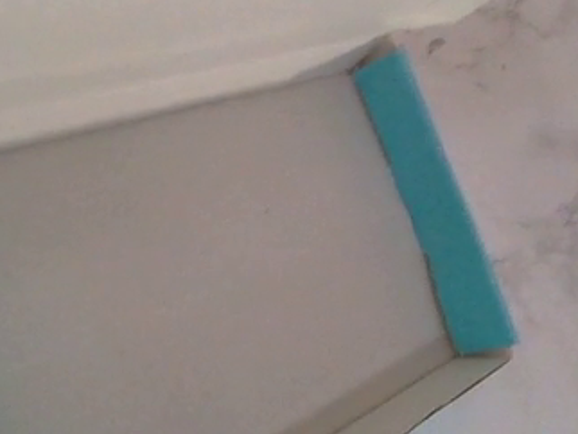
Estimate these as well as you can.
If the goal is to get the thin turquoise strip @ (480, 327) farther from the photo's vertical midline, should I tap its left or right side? left
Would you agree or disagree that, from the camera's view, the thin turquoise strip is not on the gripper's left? agree
